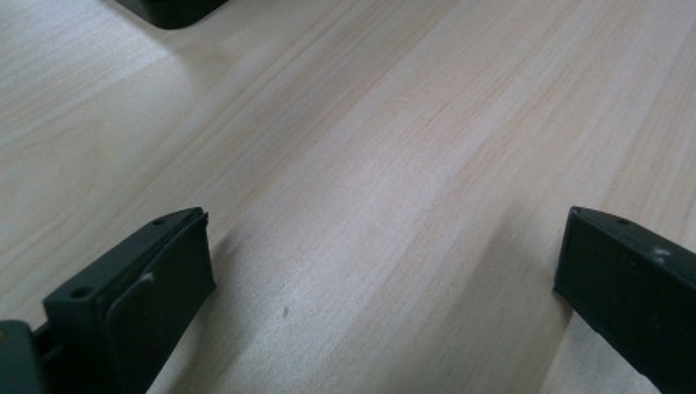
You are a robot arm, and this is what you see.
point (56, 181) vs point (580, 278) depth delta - 3 centimeters
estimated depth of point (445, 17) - 15 centimeters
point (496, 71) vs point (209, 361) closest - point (209, 361)
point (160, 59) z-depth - 13 centimeters
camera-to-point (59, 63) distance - 13 centimeters
